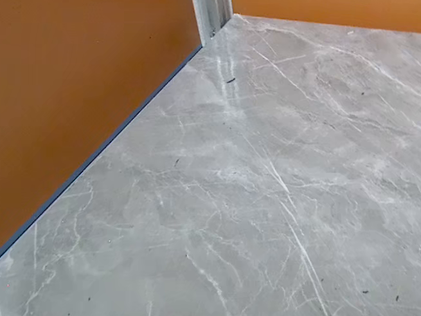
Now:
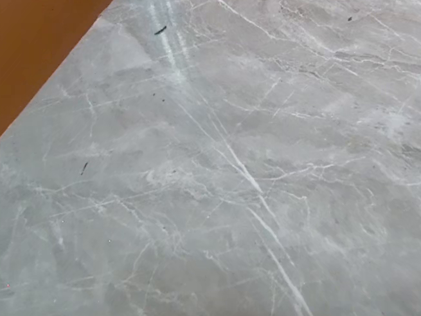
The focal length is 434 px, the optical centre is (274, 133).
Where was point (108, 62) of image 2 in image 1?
[194, 96]
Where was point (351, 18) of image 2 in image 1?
[363, 93]
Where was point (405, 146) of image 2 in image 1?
[382, 179]
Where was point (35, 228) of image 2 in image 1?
[145, 193]
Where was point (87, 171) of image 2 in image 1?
[178, 164]
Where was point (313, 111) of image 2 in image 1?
[328, 149]
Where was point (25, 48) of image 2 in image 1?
[134, 77]
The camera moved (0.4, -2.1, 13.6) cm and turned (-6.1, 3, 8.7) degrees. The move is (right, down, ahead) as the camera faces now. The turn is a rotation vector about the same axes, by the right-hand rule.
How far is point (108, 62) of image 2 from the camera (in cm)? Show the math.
In image 1: (194, 96)
Lens distortion: small, but non-square pixels can throw off triangulation
Depth ~ 32.5 cm
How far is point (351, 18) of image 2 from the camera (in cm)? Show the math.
In image 1: (363, 93)
Lens distortion: small, but non-square pixels can throw off triangulation
Depth ~ 31.0 cm
